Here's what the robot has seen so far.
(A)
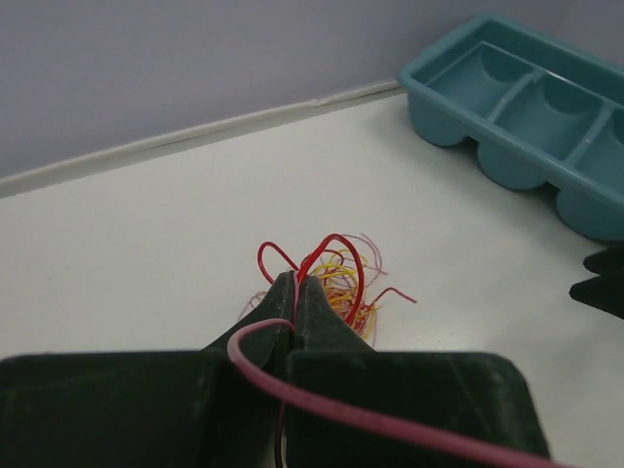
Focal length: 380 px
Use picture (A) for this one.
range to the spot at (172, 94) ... 0.52 m
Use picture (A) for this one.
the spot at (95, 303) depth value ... 0.40 m
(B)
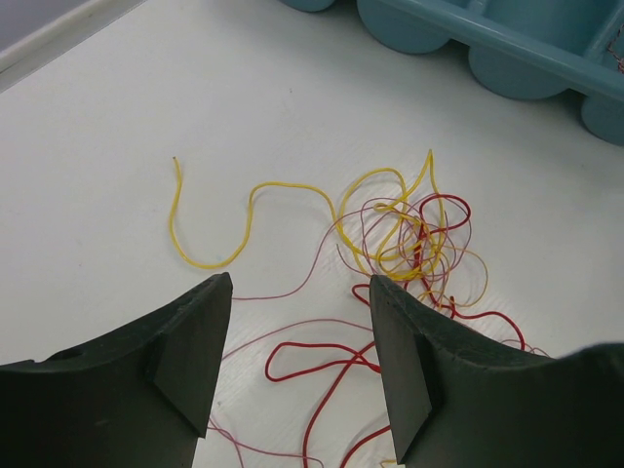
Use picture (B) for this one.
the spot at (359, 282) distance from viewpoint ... 0.35 m
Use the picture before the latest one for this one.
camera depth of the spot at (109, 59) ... 0.45 m
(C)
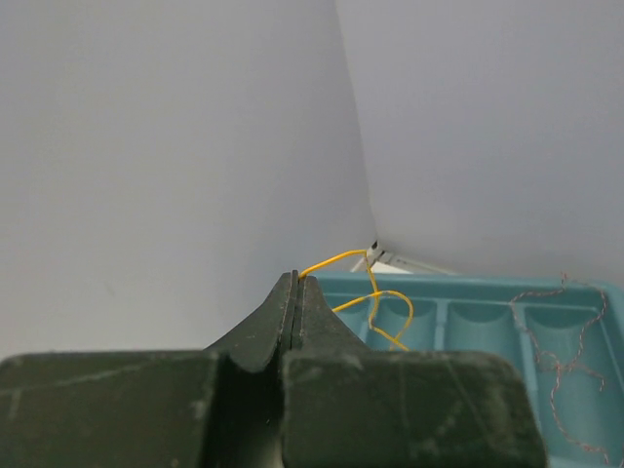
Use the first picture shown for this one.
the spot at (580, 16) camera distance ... 0.75 m
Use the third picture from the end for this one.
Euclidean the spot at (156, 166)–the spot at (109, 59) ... 0.14 m
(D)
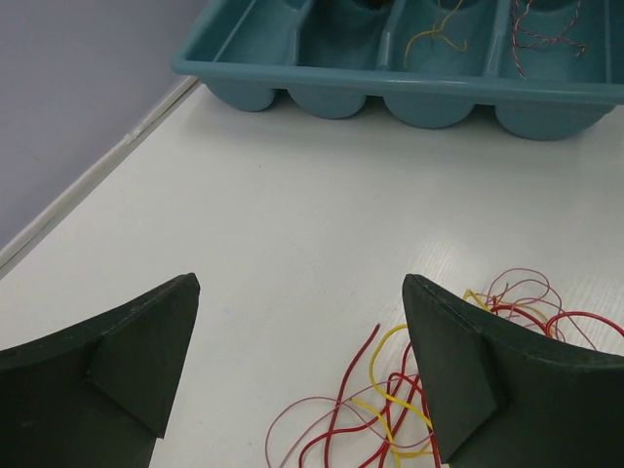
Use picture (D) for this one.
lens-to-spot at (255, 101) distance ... 0.50 m
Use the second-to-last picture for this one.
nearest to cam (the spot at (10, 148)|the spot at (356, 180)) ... The spot at (10, 148)
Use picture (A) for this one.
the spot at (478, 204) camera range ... 0.53 m
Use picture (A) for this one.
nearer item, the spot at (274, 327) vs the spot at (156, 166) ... The spot at (274, 327)
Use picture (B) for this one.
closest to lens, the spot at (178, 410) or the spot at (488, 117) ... The spot at (178, 410)
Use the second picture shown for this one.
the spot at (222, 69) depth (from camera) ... 0.40 m
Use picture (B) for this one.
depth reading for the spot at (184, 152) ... 0.37 m
